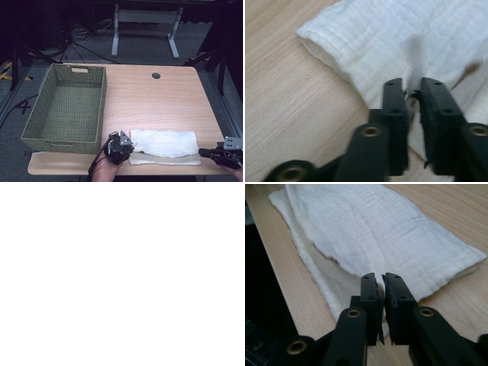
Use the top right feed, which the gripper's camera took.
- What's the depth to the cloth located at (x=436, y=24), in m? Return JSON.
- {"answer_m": 0.171}
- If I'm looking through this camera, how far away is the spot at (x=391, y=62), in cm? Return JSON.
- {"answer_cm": 15.3}
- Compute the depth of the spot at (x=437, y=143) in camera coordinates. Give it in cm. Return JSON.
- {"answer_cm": 7.7}
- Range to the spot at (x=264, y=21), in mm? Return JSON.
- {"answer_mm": 182}
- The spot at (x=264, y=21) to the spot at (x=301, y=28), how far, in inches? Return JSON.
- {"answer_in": 1.3}
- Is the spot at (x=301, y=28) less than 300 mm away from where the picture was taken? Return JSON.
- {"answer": true}
